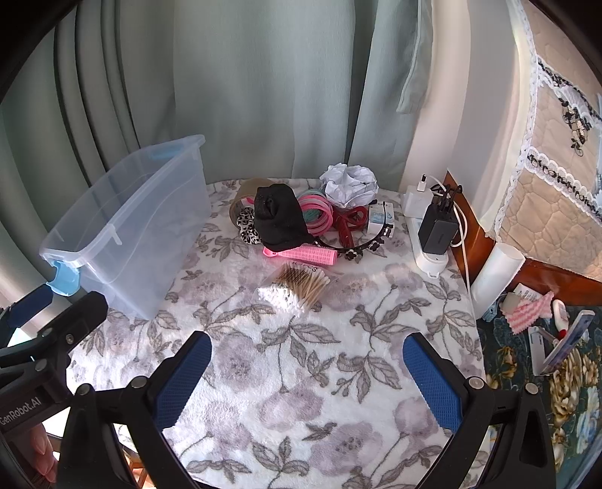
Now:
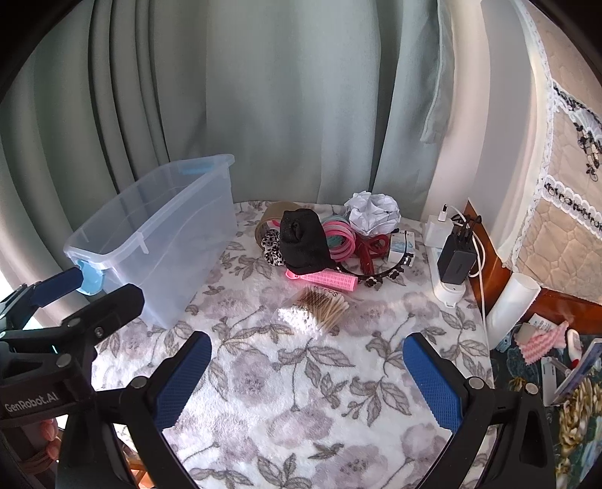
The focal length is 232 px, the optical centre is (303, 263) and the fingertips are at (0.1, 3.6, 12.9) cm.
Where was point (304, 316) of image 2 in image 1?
[284, 294]
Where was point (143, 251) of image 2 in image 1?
[116, 242]
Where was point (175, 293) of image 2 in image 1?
[153, 282]
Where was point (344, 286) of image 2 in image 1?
[323, 260]
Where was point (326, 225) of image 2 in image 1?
[302, 199]
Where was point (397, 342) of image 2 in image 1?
[381, 315]
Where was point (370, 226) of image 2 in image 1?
[347, 198]
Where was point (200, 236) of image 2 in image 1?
[174, 221]
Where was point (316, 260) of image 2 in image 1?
[293, 235]
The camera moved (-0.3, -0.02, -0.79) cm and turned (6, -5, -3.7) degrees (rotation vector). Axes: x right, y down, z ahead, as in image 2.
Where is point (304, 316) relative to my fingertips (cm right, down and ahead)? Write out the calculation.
Same point in image 1: (284, 294)
Lens distortion: small
Corrected for the turn = (284, 294) rotated by (-6, 5, 3.7) degrees = (301, 318)
Disparity in x = 301 - 304 = -3 px, too small to triangulate
Depth by eye ≈ 27.6 cm
Right of the camera ≈ 0.0 cm
Down from the camera ≈ 6.4 cm
From the fingertips = (right, down, depth) - fingertips = (0.0, 6.4, 27.6) - (0.1, 3.6, 12.9) = (-0.1, 2.8, 14.7) cm
Between the fingers? no
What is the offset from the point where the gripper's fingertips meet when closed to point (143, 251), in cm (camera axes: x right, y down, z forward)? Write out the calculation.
Same point in image 1: (116, 242)
Lens distortion: too large to triangulate
Depth by eye ≈ 21.6 cm
Right of the camera ≈ -18.1 cm
Down from the camera ≈ -1.5 cm
From the fingertips = (right, down, depth) - fingertips = (-18.1, -1.5, 21.6) - (0.1, 3.6, 12.9) = (-18.2, -5.1, 8.7) cm
Between the fingers? no
